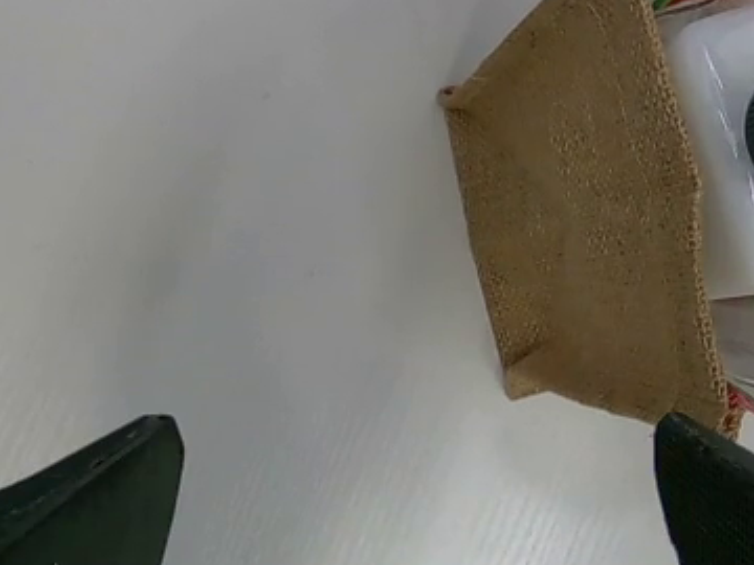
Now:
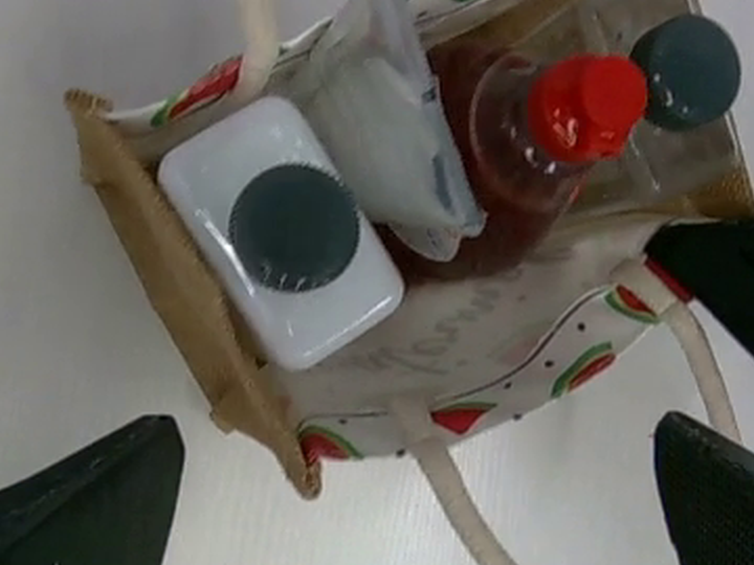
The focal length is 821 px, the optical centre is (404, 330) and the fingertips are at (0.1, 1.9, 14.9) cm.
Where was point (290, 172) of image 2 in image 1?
out of view
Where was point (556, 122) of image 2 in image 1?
out of view
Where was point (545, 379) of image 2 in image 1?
out of view
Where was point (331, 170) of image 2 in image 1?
out of view
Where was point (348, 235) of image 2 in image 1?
out of view
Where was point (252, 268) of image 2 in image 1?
out of view
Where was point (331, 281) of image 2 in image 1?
out of view
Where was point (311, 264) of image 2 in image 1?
out of view
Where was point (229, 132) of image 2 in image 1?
[751, 19]
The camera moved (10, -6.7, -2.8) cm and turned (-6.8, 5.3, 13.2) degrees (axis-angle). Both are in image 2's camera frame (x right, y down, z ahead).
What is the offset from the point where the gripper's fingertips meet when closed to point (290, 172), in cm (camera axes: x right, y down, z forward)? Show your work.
Same point in image 1: out of view, so can't triangulate
Estimated depth ≈ 22.4 cm
Right of the camera = (x - centre x) × depth / focal length = (290 - 404) × 22.4 / 821 = -3.1 cm
Down from the camera = (y - centre y) × depth / focal length = (172 - 330) × 22.4 / 821 = -4.3 cm
From the fingertips = (right, down, depth) - fingertips = (-3.1, -4.3, 22.4) - (0.1, 1.9, 14.9) = (-3.2, -6.2, 7.5) cm
If I closed now, would that point be between the fingertips? no
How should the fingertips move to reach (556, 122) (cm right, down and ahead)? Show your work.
Same point in image 1: out of view, so can't triangulate
Estimated depth ≈ 23.1 cm
Right of the camera = (x - centre x) × depth / focal length = (556 - 404) × 23.1 / 821 = 4.3 cm
Down from the camera = (y - centre y) × depth / focal length = (122 - 330) × 23.1 / 821 = -5.9 cm
From the fingertips = (right, down, depth) - fingertips = (4.3, -5.9, 23.1) - (0.1, 1.9, 14.9) = (4.2, -7.8, 8.2) cm
If I closed now, would that point be between the fingertips? no
